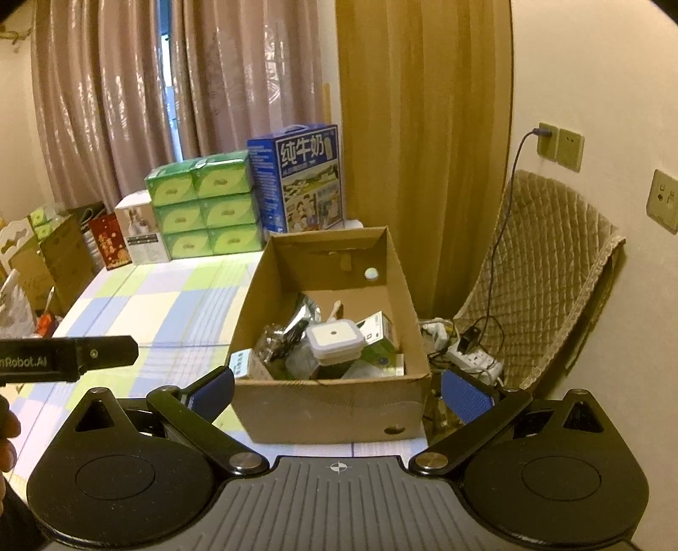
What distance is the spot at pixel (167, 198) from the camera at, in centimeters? 64.1 centimeters
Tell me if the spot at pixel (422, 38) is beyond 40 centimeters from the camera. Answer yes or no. yes
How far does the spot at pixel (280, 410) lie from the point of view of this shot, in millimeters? 308 millimeters
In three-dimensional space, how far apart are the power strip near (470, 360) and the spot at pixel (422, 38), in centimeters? 82.1 centimeters
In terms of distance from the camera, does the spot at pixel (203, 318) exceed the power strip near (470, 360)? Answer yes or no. no
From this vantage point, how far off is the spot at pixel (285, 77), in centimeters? 121.7 centimeters
